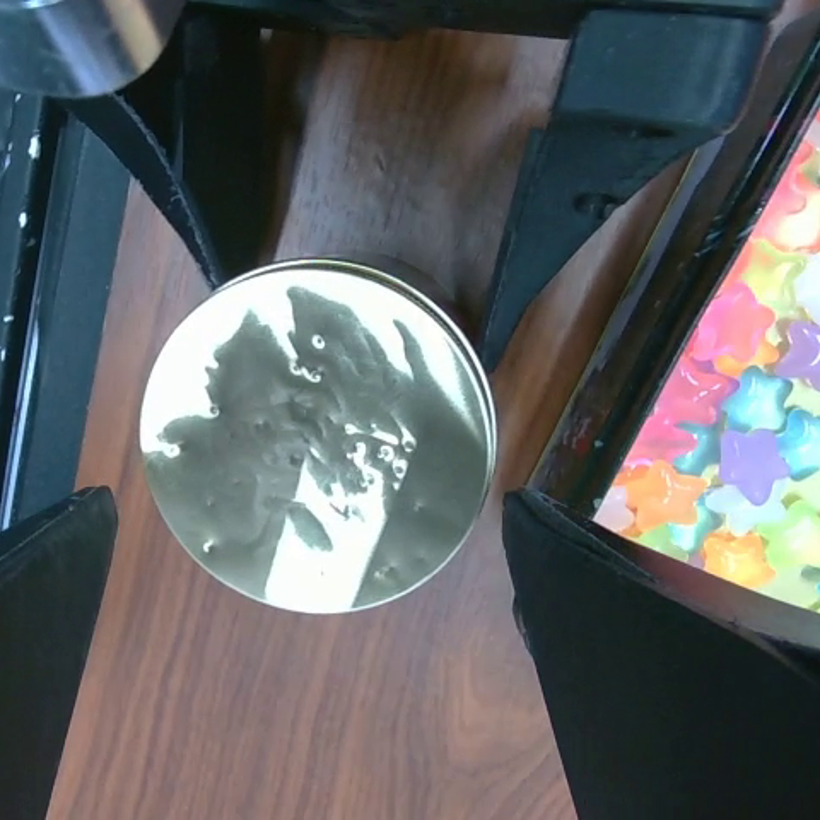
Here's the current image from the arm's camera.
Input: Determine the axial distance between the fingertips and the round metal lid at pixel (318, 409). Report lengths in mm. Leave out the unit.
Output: 16
